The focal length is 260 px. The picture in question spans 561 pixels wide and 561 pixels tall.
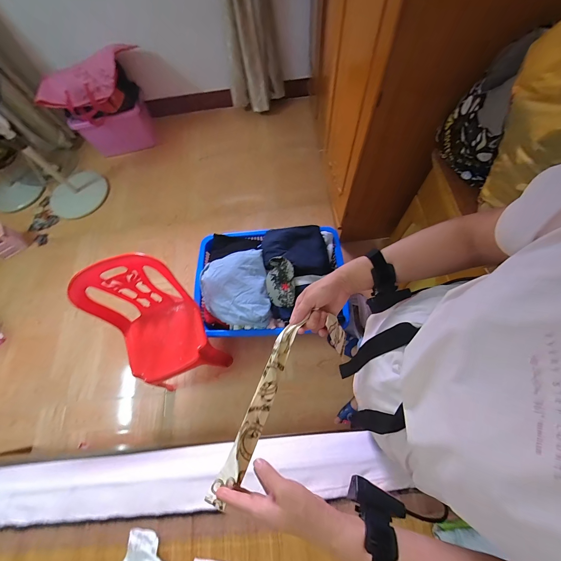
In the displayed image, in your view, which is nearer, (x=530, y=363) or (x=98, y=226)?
(x=530, y=363)

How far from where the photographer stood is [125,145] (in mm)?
1726

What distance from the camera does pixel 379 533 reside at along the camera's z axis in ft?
1.02

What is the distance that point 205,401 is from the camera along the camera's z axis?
1303 millimetres

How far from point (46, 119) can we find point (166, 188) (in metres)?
0.91

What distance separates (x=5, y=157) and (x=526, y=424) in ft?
9.30

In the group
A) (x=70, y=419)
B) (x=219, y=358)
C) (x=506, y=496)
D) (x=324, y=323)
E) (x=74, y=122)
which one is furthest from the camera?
(x=74, y=122)

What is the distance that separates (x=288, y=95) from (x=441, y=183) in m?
1.50

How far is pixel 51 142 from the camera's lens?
1.83 meters

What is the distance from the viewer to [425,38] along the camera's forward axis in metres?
0.58

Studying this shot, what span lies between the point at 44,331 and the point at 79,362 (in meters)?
0.35

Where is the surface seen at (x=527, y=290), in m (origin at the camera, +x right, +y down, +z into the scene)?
(0.202, 0.008, 0.212)

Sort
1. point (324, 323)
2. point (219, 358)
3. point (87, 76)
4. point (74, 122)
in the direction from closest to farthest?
point (324, 323), point (219, 358), point (87, 76), point (74, 122)

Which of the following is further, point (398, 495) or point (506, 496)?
point (398, 495)

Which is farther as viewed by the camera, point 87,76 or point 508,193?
point 87,76

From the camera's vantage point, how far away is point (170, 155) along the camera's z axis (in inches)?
67.06

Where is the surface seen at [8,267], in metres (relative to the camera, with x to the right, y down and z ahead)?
(-1.616, -0.075, 1.545)

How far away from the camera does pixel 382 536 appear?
1.019ft

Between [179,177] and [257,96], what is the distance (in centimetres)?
76.4

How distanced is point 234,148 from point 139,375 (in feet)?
5.06

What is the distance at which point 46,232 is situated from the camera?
1641mm

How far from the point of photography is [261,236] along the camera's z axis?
4.284ft

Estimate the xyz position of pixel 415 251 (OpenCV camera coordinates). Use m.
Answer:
(0.210, -0.045, 0.405)
